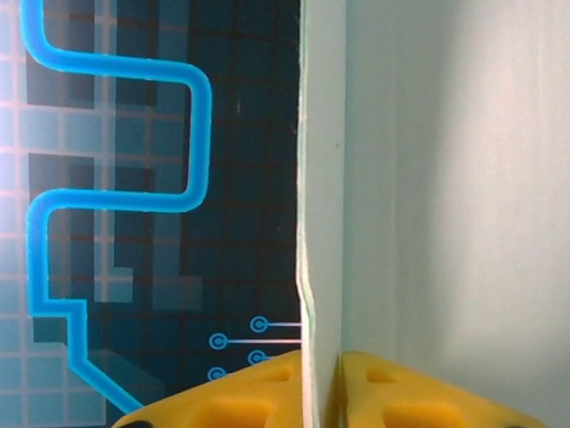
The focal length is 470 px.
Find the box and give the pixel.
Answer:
[517, 215]

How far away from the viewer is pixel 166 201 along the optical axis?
438mm

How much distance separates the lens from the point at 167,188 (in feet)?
1.428

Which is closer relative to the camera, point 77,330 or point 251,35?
point 251,35

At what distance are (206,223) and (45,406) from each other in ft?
0.777

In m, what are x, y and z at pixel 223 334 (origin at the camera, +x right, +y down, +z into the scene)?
(-0.060, 0.118, 0.475)

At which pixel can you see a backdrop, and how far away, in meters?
(104, 155), 0.422 meters

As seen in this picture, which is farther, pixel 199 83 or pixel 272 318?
pixel 272 318

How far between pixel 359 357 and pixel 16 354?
465mm

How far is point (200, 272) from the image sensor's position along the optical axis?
457 millimetres

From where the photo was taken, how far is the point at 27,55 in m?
0.397

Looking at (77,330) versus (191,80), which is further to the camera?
(77,330)

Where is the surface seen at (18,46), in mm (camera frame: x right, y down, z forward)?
(-216, -136, 395)

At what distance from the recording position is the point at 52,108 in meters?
0.409

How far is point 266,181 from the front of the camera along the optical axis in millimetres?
443

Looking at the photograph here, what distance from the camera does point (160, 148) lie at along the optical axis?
42.6cm

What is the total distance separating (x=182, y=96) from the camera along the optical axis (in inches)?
16.44

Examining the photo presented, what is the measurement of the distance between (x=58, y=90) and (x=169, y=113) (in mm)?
90

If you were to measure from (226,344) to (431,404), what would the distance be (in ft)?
1.406
